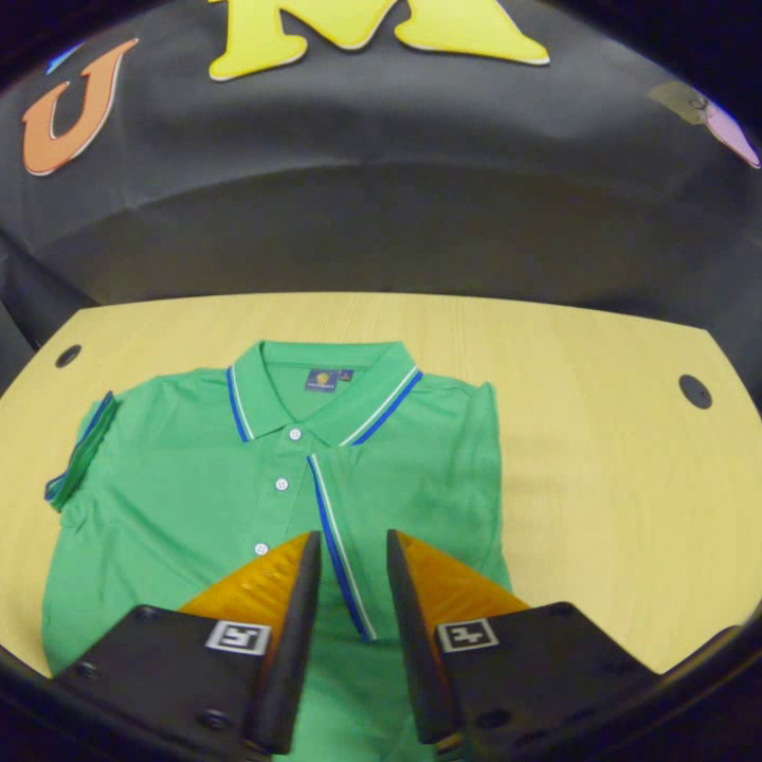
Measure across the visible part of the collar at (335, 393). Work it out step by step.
Actual span ≈ 15.8 cm
Edges: (230, 393), (406, 394)
Span in pixels = √((406 - 230)² + (394 - 393)²) = 176 px
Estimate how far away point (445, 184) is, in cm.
26.7
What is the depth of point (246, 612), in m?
0.077
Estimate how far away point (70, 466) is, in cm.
23.1
